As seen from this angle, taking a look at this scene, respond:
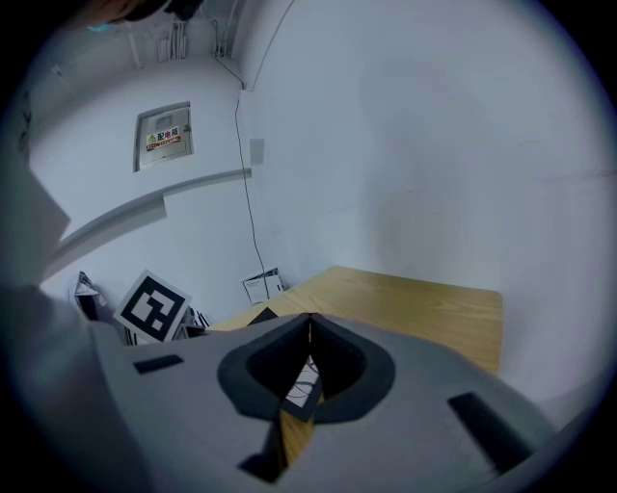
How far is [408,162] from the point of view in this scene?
282 mm

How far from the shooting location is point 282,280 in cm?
112.5

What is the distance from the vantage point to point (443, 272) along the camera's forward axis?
287mm

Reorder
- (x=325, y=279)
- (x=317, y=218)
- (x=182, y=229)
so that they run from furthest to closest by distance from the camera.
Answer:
(x=182, y=229) → (x=317, y=218) → (x=325, y=279)

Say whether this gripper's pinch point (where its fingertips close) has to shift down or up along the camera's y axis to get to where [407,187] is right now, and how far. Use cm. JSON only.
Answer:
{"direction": "up", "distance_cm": 19.2}

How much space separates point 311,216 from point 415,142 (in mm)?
506

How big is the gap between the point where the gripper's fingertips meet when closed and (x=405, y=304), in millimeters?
304

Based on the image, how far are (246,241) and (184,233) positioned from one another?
431mm

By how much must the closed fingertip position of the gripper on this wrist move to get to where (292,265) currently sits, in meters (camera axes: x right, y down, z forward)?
(-0.123, 0.110, 0.963)

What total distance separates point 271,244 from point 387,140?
0.963 metres

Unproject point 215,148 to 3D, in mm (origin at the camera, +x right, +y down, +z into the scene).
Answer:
(-667, -669, 813)

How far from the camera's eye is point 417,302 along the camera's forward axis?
276mm

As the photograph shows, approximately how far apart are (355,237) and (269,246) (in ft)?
2.420

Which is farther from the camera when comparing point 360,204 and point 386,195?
point 360,204

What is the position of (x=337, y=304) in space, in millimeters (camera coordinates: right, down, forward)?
(76, 167, 375)

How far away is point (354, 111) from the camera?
0.327 meters

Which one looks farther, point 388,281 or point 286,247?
point 286,247

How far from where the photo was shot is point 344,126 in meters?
0.375

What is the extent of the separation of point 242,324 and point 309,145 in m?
0.692

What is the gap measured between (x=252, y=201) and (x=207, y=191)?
32.2 centimetres

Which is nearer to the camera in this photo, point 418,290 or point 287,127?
point 418,290

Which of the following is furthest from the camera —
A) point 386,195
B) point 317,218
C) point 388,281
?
point 317,218

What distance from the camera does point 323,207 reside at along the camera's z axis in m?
0.599

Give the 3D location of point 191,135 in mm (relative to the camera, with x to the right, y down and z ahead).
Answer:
(-863, -788, 733)

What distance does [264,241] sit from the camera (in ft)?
3.471

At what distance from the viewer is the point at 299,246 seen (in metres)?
0.889

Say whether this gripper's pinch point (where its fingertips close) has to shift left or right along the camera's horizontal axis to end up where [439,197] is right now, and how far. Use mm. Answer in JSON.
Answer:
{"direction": "right", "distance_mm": 294}
